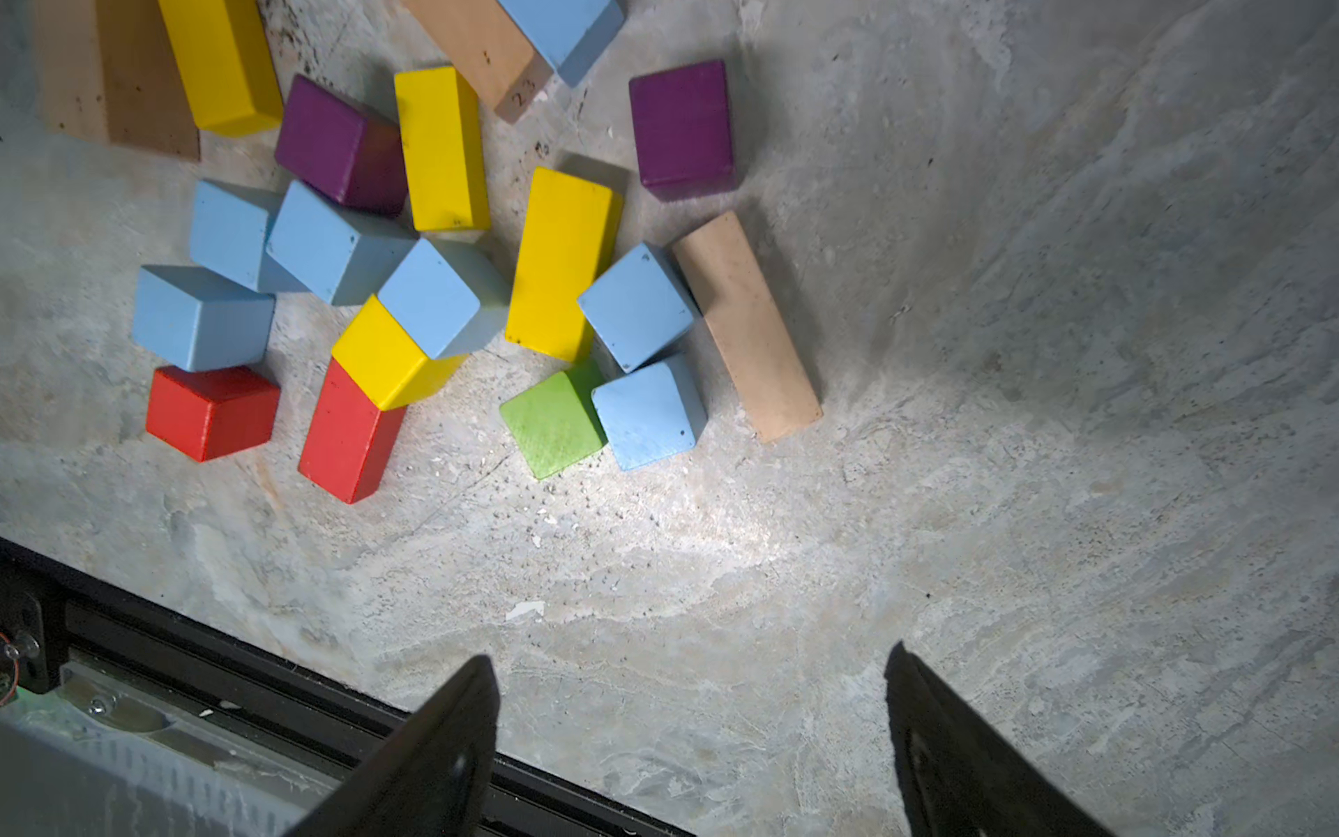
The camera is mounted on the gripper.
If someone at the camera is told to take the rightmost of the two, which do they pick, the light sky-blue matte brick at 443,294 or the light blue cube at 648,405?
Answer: the light blue cube
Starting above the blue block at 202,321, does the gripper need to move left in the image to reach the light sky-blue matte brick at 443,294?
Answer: no
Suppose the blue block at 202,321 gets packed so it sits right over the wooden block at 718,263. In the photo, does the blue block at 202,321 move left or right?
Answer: right
